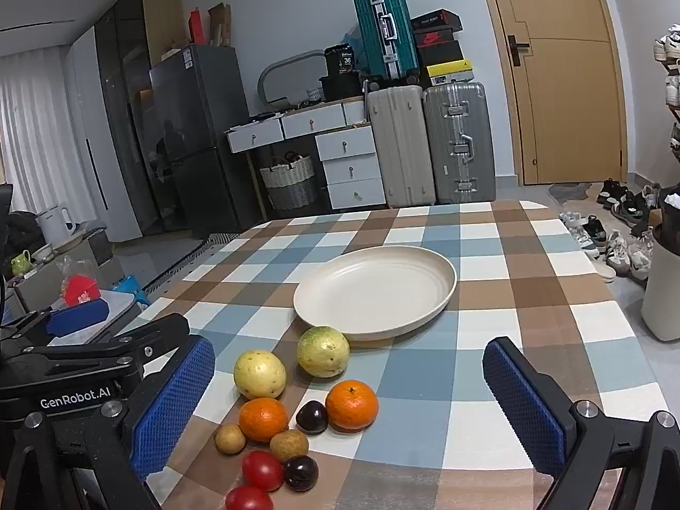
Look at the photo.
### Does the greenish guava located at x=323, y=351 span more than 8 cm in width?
no

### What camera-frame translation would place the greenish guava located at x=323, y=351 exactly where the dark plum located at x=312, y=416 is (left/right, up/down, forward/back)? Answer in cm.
left 0.6 cm, then down 4.2 cm, then back 4.2 cm

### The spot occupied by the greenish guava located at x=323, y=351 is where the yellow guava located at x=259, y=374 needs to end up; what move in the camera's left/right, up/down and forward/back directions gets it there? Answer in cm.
right 5.4 cm, then up 1.9 cm, then forward 1.6 cm

